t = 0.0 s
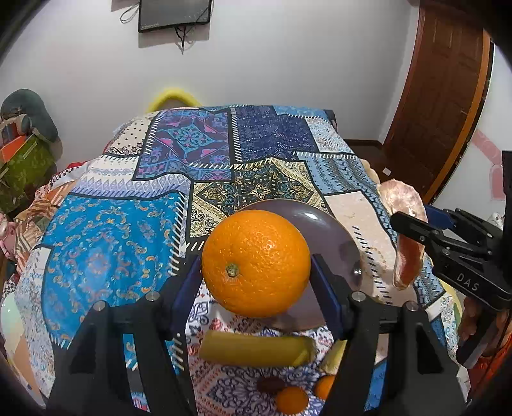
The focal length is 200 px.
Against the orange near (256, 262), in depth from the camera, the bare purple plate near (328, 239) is farther.
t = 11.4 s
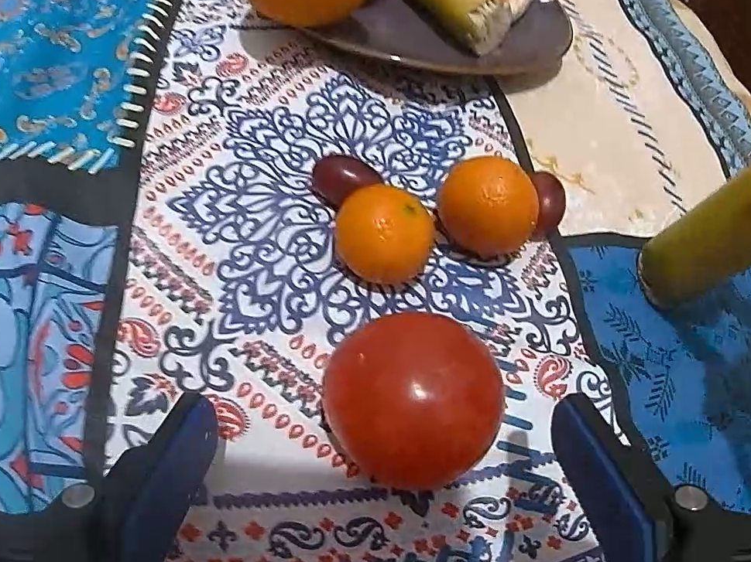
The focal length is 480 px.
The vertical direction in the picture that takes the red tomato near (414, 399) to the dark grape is up.
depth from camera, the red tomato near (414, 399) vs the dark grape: closer
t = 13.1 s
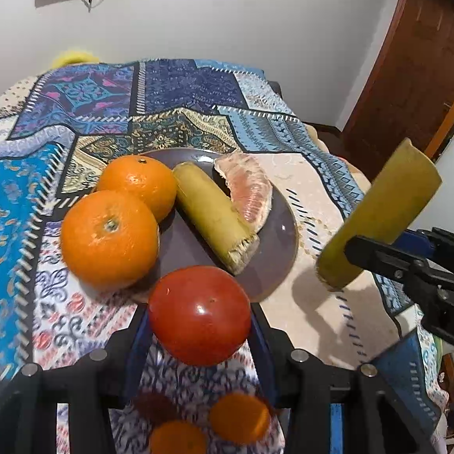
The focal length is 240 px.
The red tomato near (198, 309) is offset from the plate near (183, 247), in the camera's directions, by 1.4 cm right, 2.4 cm down and 11.3 cm back.
